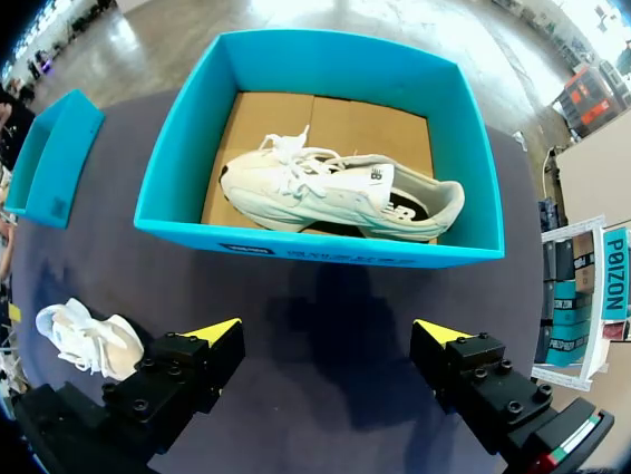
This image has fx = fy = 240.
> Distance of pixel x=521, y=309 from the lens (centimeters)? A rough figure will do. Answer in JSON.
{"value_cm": 31}
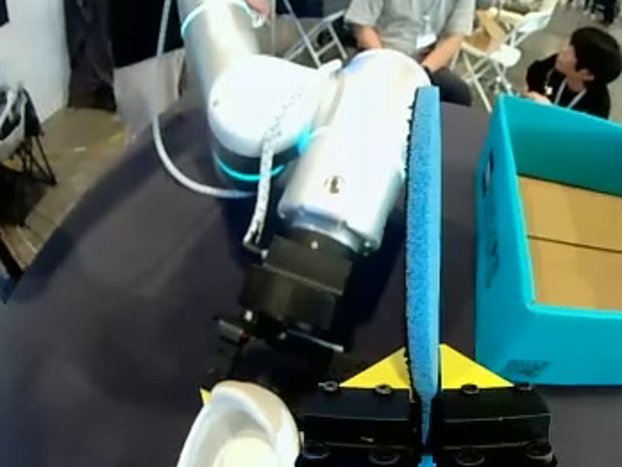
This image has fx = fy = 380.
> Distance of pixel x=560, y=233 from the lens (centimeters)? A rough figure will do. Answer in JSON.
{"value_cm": 45}
